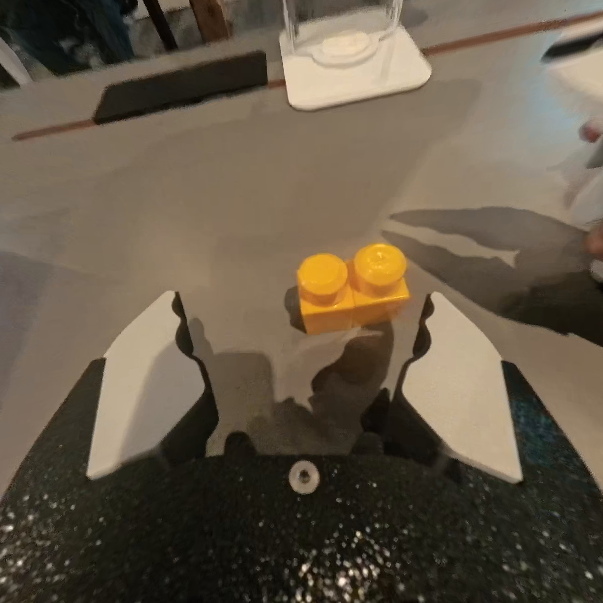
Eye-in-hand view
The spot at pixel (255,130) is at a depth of 29.5 cm.
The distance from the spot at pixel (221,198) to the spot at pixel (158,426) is 23.8 cm.
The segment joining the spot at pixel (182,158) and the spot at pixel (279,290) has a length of 21.5 cm.
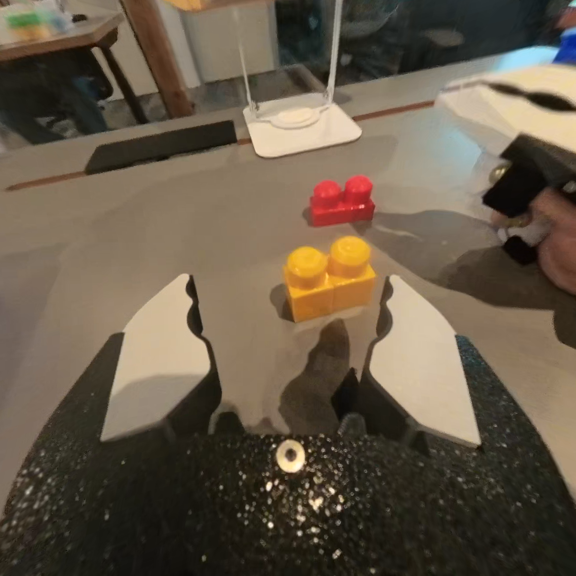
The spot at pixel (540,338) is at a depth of 17.3 cm.
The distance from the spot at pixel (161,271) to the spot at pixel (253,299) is 10.6 cm.
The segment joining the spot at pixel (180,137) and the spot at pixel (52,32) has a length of 145.4 cm.
